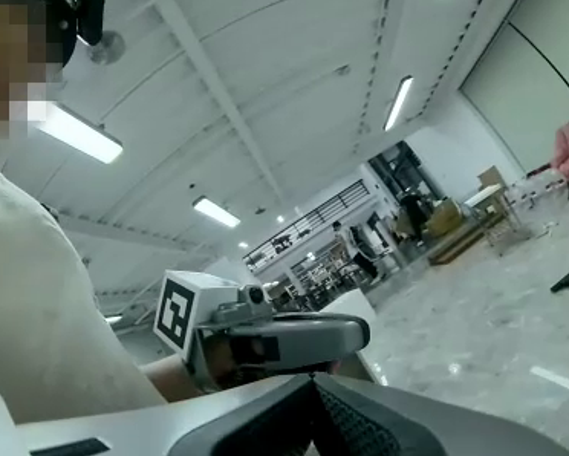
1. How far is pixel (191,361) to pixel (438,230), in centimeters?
About 577.4 cm
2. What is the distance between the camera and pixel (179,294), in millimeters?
About 203 mm
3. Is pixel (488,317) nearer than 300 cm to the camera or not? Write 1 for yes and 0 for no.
1
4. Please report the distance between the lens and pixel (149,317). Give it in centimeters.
About 435.9 cm
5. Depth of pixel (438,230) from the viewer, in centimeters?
About 468.3 cm
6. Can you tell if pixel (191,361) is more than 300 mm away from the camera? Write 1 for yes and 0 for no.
0
